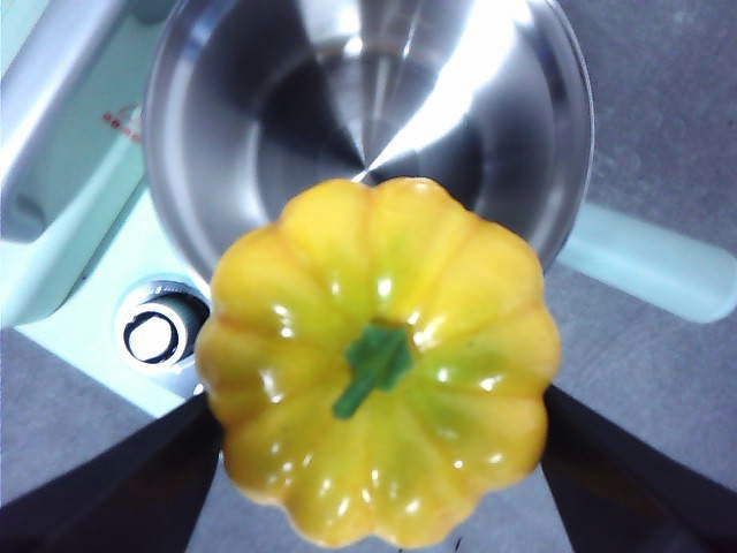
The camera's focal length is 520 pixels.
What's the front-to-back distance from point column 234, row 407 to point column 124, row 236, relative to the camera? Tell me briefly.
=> Depth difference is 163 mm.
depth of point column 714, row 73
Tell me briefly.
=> About 324 mm.
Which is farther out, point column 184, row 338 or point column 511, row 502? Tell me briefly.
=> I think point column 511, row 502.
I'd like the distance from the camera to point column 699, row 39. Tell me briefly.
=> The depth is 322 mm.
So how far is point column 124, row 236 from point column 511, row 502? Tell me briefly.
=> Approximately 283 mm.
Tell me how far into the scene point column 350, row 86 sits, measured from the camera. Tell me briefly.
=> Roughly 232 mm.
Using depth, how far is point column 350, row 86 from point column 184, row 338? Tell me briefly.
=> 140 mm or so.
